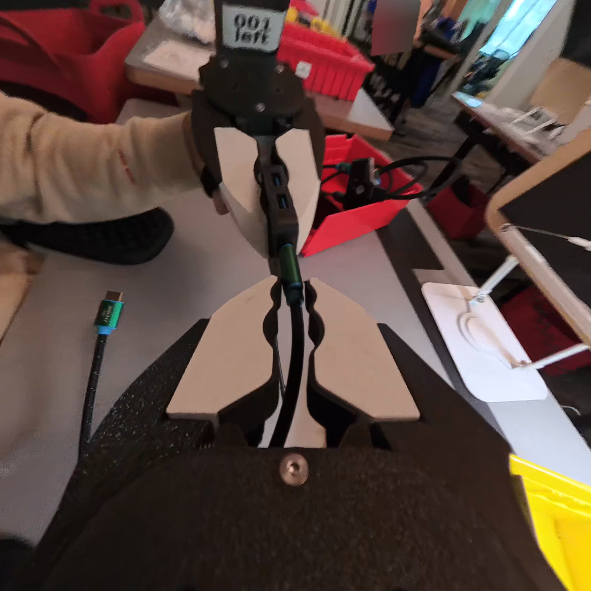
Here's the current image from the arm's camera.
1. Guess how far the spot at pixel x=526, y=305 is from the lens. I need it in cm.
136.9 cm
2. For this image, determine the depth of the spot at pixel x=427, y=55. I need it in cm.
275.2 cm
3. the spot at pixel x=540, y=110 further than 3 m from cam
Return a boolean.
False
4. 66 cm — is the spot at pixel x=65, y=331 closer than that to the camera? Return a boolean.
True
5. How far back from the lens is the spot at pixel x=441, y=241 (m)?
0.609 m
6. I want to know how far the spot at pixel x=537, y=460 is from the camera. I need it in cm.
34.3 cm
